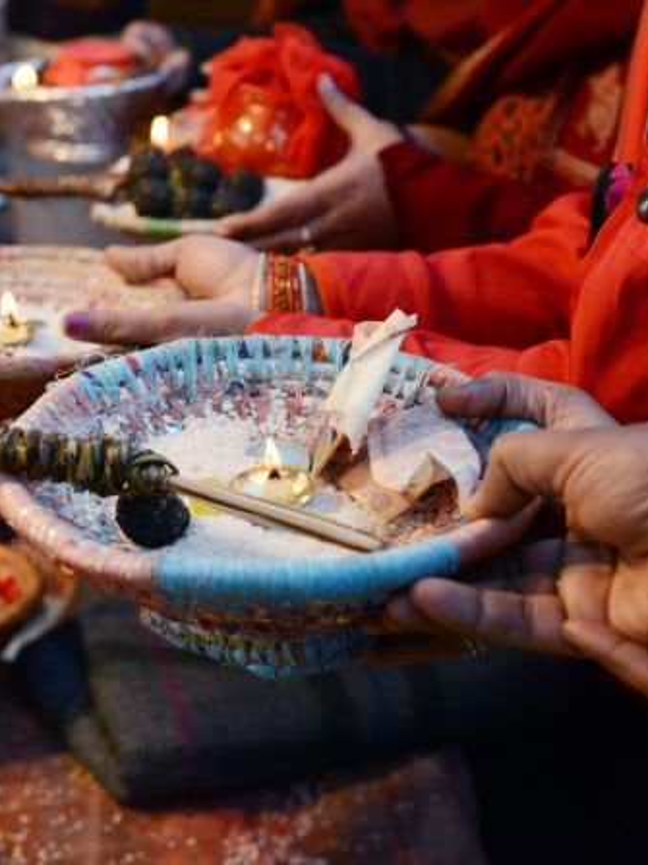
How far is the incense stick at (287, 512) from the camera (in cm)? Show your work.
Edge pixels: (167, 478), (384, 547)
True size ≈ 15.1 cm
Size in the image = √((384 − 167)² + (547 − 478)²) = 228 px
Focal length ≈ 1190 px
Depth = focal length × true size ÷ size in the image = 1190 × 15.1 ÷ 228 = 78.8 cm
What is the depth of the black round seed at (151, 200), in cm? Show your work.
Edge pixels: (129, 197), (174, 197)
True size ≈ 5.4 cm
Size in the image = 174 − 129 = 45 px
Depth = focal length × true size ÷ size in the image = 1190 × 5.4 ÷ 45 = 142.8 cm
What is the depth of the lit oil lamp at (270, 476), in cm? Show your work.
Edge pixels: (235, 475), (306, 502)
True size ≈ 5.6 cm
Size in the image = √((306 − 235)² + (502 − 475)²) = 76 px
Depth = focal length × true size ÷ size in the image = 1190 × 5.6 ÷ 76 = 87.7 cm
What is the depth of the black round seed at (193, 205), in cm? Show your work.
Edge pixels: (174, 203), (211, 203)
True size ≈ 4.5 cm
Size in the image = 211 − 174 = 37 px
Depth = focal length × true size ÷ size in the image = 1190 × 4.5 ÷ 37 = 144.7 cm
